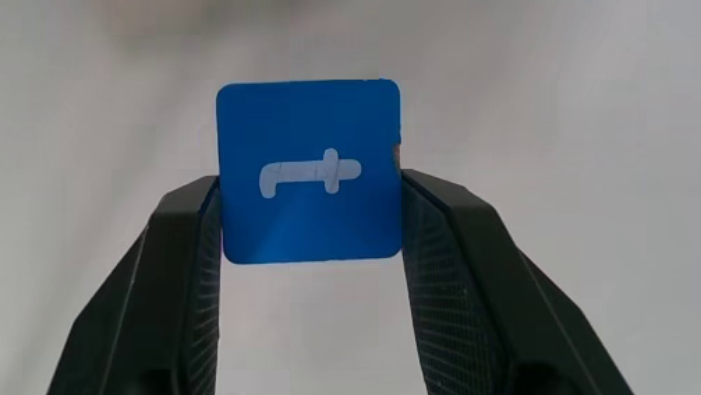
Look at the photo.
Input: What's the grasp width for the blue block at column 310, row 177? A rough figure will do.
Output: ~0.03 meters.
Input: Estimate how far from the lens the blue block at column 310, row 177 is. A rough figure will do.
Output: ~0.10 meters.
